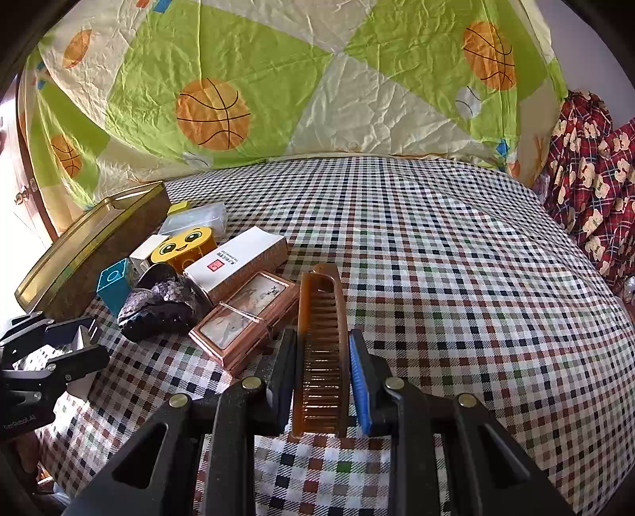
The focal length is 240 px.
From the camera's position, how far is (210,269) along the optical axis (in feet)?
0.544

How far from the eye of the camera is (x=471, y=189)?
1.019 ft

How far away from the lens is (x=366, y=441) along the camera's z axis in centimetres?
9.6

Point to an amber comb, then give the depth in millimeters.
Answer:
(320, 349), 110 millimeters

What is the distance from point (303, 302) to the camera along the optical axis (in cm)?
12.8

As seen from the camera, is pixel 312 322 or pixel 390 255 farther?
pixel 390 255

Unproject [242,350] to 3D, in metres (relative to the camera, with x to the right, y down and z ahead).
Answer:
(-0.044, 0.044, 0.129)

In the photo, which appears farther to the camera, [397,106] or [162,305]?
[397,106]

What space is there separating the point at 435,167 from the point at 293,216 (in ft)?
0.920

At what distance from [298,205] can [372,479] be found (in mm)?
273

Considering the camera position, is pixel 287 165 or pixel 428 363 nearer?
pixel 428 363

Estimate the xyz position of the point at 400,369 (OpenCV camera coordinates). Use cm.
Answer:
(4.6, 5.5, 12.6)

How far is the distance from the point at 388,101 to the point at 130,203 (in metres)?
0.502

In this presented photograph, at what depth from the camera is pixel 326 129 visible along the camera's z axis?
38.4cm

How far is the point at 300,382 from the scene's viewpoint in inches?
3.91

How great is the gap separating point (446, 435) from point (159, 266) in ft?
0.628

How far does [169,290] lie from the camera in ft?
0.470

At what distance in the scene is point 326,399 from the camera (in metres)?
0.097
